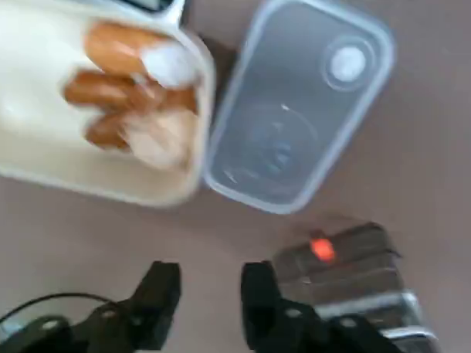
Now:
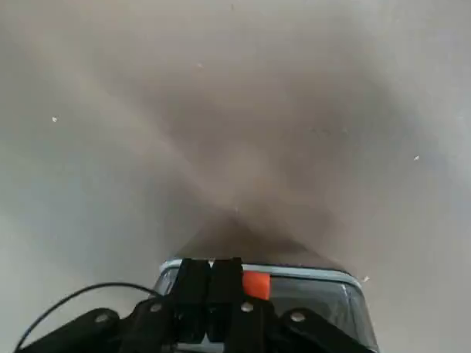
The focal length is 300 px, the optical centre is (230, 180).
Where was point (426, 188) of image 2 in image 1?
[417, 247]
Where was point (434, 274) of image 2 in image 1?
[442, 278]
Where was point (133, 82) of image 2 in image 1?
[278, 245]
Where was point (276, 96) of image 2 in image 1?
[338, 235]
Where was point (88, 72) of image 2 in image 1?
[258, 247]
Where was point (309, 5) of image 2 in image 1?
[341, 208]
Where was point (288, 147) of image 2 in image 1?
[350, 249]
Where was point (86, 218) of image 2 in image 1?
hidden
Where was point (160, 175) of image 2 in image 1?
[296, 274]
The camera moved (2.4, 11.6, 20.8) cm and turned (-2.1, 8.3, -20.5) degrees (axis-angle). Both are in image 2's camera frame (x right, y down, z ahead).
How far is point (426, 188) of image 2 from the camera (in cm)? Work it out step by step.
Match in image 1: (417, 247)
Lens distortion: small
Corrected for the turn = (417, 247) rotated by (2.1, -8.3, 20.5) degrees = (331, 281)
Disparity in x = 331 - 426 = -95 px
Pixels from centre = 331 - 230 = 101 px
Depth = (focal length * move right - pixels from centre * move ahead) / disparity = (300 * 2.4 - 101 * 20.8) / (-95) = (720 - 2100.8) / (-95) = -1380.8 / (-95) = 14.5 cm
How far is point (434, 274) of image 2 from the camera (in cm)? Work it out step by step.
Match in image 1: (442, 278)
Lens distortion: small
Corrected for the turn = (442, 278) rotated by (2.1, -8.3, 20.5) degrees = (341, 314)
Disparity in x = 341 - 434 = -93 px
Pixels from centre = 341 - 230 = 111 px
Depth = (focal length * move right - pixels from centre * move ahead) / disparity = (300 * 2.4 - 111 * 20.8) / (-93) = (720 - 2308.8) / (-93) = -1588.8 / (-93) = 17.1 cm
